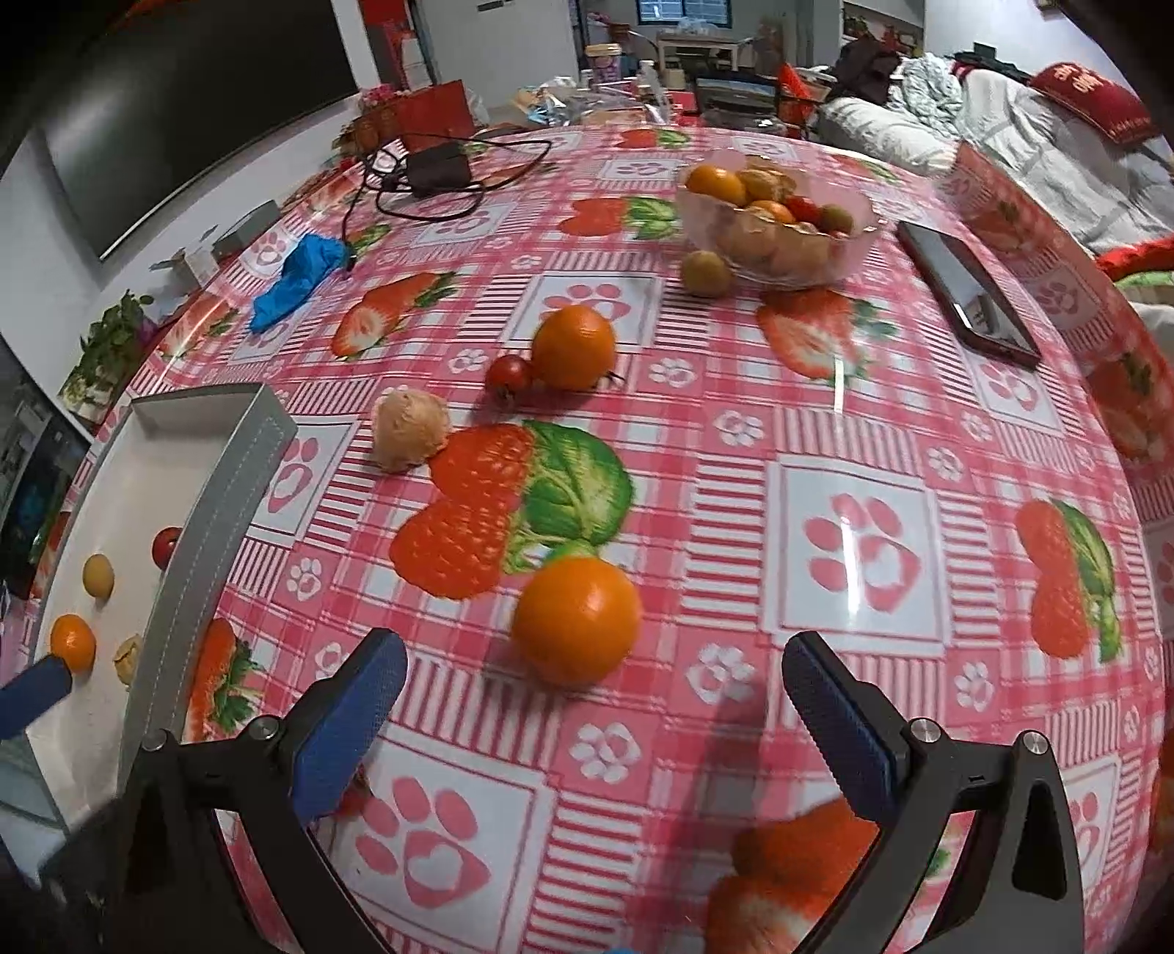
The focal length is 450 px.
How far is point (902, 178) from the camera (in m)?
0.34
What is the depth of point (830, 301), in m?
0.21
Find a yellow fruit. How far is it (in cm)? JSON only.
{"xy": [706, 272], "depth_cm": 20.0}
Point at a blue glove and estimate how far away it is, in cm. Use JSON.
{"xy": [297, 282], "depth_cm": 28.1}
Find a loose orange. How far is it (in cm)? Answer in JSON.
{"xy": [577, 618], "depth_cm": 10.8}
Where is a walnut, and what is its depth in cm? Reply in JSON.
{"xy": [409, 439], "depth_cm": 16.4}
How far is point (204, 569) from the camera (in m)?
0.14
